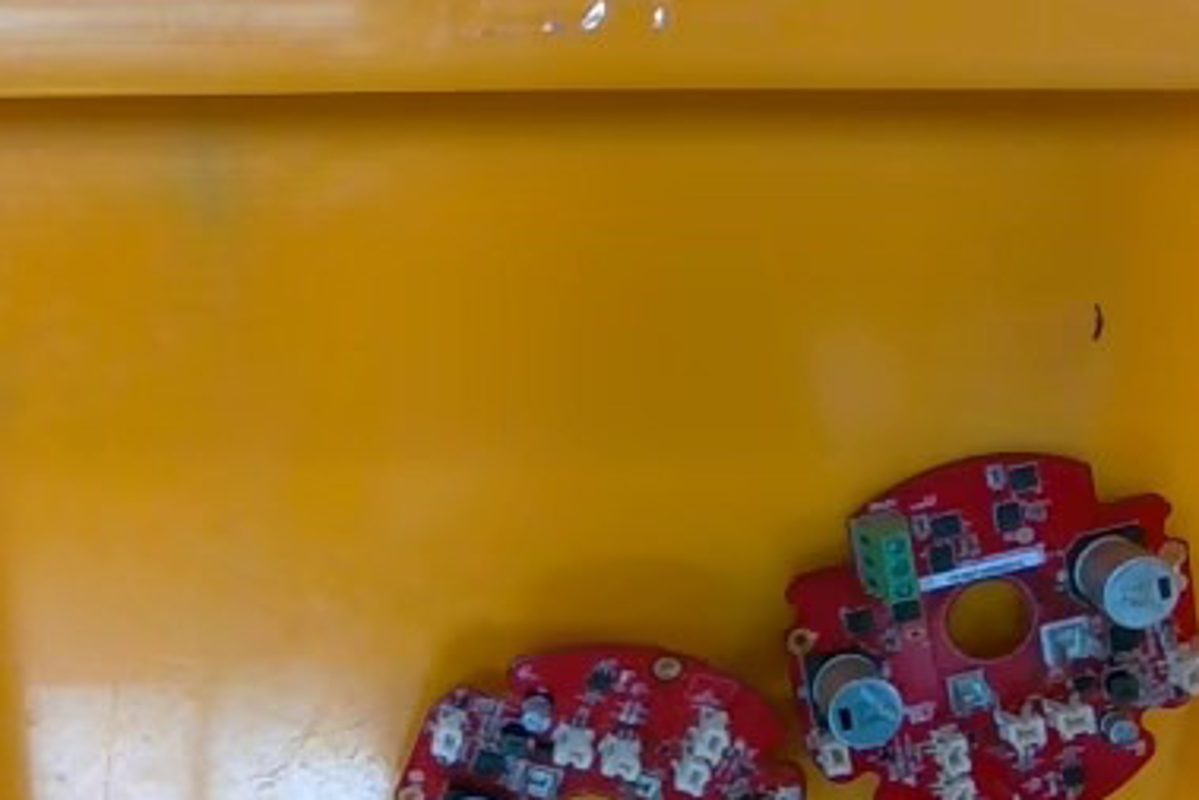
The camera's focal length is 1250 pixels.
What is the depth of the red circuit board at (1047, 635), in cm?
27.9
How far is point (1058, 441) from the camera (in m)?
0.271
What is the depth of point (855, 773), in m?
0.282
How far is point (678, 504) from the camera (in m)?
0.273
